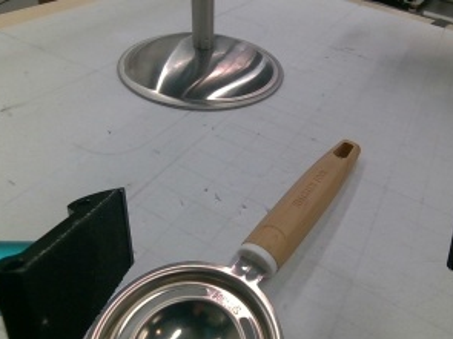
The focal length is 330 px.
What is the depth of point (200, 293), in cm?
14.7
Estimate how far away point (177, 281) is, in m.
0.148
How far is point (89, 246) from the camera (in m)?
0.073
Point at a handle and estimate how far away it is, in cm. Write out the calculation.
Pixel: (307, 190)
Edges: (292, 186), (323, 211)
Span in the image = sqrt((323 - 292)^2 + (211 - 186)^2) = 40 px
Physical span: about 2.2 cm
Depth = focal length * physical span / span in the image = 330 * 2.2 / 40 = 18.2 cm
